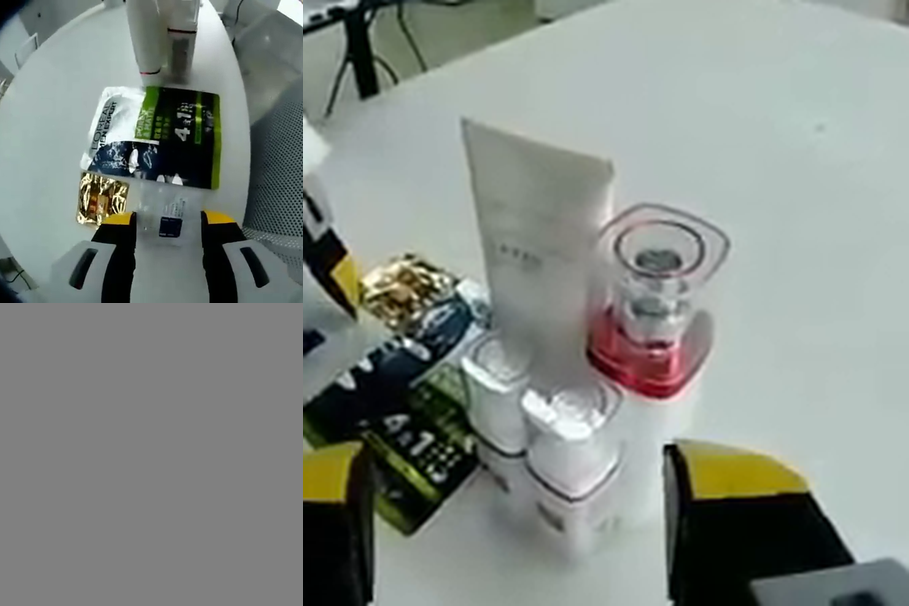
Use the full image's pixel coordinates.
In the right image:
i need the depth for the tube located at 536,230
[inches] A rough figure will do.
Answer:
~7in.
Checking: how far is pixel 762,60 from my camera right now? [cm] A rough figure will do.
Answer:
~71cm.
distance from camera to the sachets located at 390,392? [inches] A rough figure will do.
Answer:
~13in.
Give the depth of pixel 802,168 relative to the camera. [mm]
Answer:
~506mm.
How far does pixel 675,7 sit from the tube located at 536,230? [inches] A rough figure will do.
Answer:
~34in.
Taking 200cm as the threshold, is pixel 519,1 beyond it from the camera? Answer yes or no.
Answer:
Yes.
